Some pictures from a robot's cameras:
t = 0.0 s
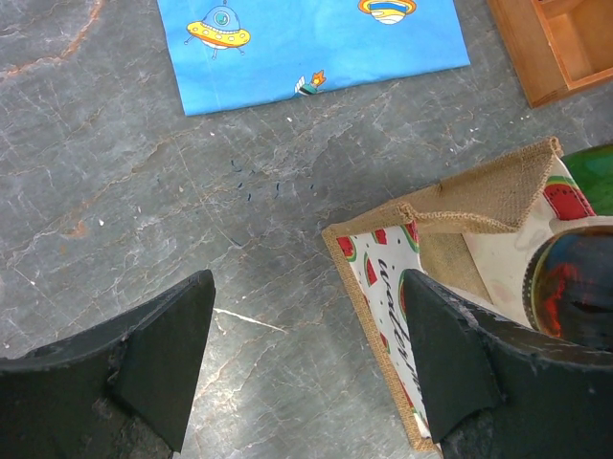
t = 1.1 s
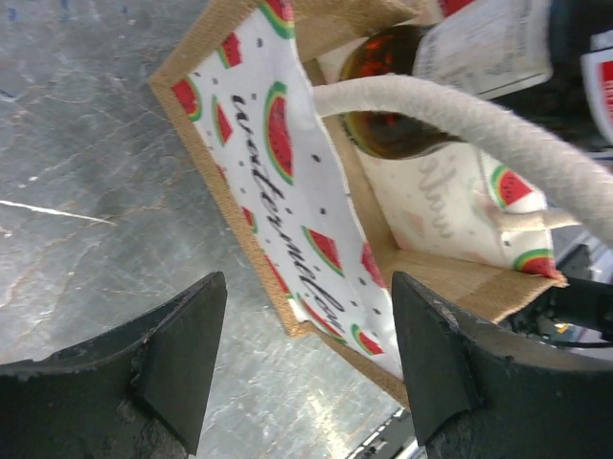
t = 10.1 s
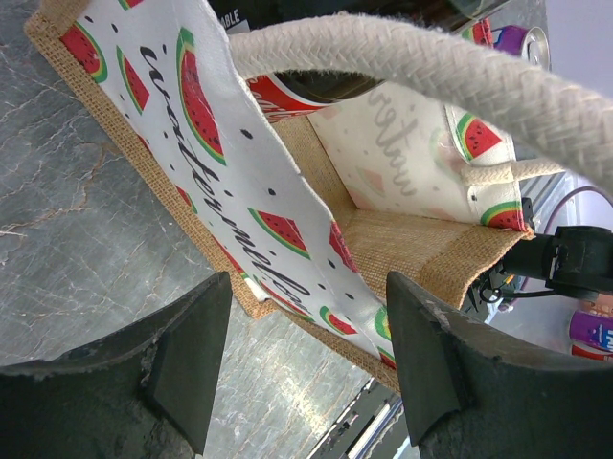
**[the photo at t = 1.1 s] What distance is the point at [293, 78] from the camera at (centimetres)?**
13.5 centimetres

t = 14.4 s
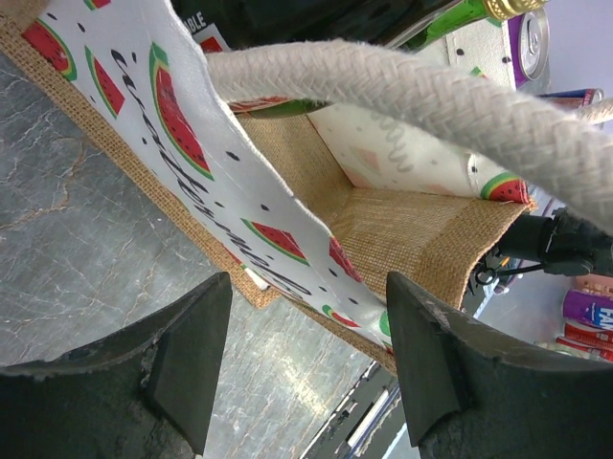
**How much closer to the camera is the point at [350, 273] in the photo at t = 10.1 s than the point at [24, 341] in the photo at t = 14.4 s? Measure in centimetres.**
4.8 centimetres

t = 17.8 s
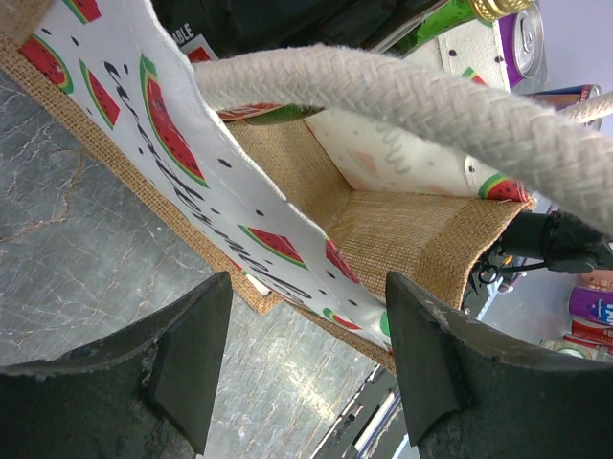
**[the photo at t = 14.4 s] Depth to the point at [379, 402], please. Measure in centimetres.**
40.9 centimetres

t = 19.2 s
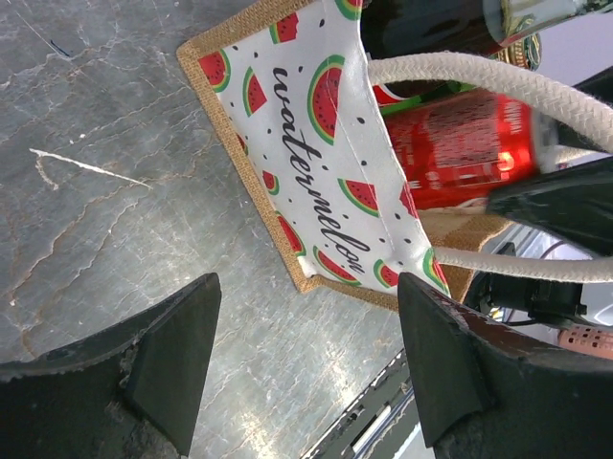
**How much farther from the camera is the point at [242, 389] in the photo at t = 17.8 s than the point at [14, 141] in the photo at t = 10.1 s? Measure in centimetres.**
9.9 centimetres

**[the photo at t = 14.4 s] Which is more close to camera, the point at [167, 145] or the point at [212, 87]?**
the point at [212, 87]

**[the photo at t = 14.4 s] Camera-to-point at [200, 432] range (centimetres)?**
10.8 centimetres

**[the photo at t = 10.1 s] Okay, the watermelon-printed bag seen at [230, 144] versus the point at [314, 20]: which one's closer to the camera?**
the point at [314, 20]

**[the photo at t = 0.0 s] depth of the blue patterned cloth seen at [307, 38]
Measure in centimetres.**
35.0 centimetres

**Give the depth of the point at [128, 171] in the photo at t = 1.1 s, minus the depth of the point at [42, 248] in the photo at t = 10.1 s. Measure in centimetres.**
4.4 centimetres

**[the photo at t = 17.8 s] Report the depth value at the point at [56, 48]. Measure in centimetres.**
15.4 centimetres

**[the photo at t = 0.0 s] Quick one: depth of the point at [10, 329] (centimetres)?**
30.2 centimetres

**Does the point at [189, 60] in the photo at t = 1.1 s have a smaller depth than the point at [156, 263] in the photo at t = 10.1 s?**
yes

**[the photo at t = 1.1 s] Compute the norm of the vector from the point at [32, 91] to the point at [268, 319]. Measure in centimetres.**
21.6 centimetres

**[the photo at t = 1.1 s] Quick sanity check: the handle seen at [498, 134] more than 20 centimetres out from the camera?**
no

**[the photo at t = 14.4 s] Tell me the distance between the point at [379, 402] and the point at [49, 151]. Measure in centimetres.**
38.2 centimetres

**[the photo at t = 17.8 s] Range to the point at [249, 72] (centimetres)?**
7.6 centimetres

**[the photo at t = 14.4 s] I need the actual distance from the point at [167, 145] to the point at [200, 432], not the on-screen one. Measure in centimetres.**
9.6 centimetres

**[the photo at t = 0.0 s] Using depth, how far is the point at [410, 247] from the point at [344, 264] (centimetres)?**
13.7 centimetres

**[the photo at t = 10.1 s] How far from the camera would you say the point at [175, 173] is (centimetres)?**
19.7 centimetres

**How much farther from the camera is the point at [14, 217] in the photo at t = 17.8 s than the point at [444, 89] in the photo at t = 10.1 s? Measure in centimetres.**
12.1 centimetres

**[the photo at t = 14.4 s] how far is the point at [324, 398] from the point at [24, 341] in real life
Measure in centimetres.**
24.7 centimetres

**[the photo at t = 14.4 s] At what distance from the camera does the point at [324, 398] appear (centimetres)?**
35.0 centimetres

